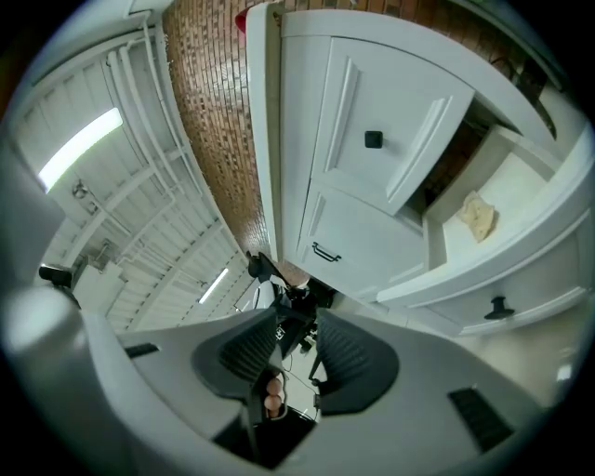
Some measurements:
Prompt: Tell me the distance from the viewpoint to point (266, 115). Measure in feet.
Response: 0.8 ft

Prompt: Point (178, 233) or point (211, 209), which one's closer?
Response: point (178, 233)

Prompt: Out of point (275, 200) and point (257, 270), which is closer in?
Response: point (275, 200)

